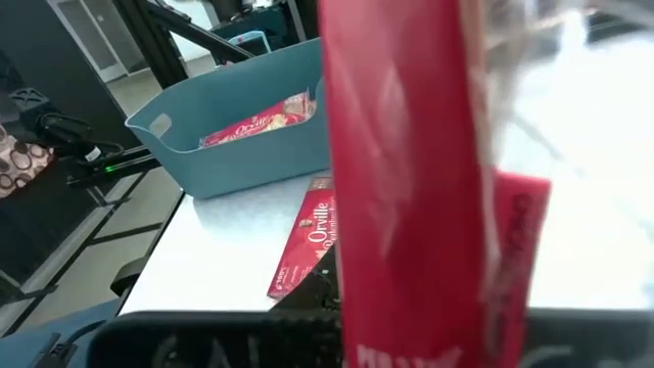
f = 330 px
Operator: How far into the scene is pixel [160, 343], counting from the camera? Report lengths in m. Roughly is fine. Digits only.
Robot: 0.04
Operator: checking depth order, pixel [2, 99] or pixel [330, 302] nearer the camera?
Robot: pixel [330, 302]
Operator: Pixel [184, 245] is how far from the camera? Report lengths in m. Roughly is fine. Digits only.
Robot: 0.36
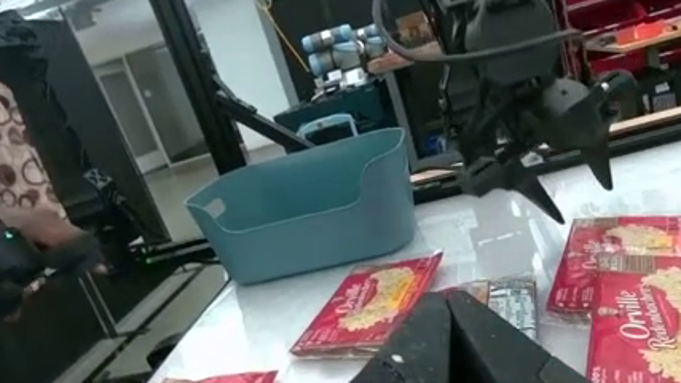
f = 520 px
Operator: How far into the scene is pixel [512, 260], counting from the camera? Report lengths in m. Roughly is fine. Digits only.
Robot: 0.49
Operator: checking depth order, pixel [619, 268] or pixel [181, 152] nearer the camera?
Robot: pixel [619, 268]
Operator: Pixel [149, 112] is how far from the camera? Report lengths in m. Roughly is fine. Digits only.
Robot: 4.40
